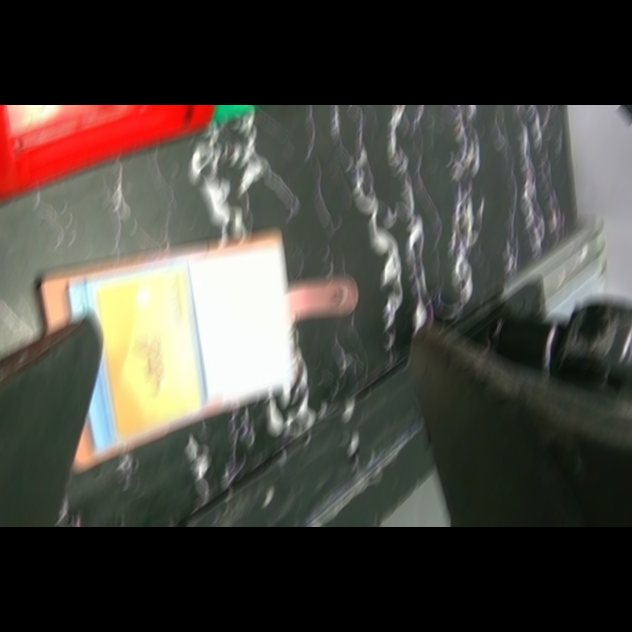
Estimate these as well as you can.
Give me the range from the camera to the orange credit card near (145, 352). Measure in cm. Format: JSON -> {"result_cm": 29.3}
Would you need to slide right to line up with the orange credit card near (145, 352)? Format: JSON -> {"result": false}
